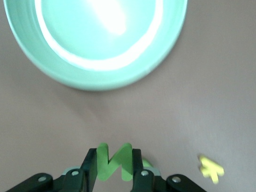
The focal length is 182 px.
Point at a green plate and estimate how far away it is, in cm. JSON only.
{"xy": [31, 53], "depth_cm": 20.5}
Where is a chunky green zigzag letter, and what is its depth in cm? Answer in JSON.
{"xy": [113, 163], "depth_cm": 16.1}
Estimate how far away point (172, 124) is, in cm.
24.0
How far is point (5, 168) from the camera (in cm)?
25.3
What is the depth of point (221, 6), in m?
0.22
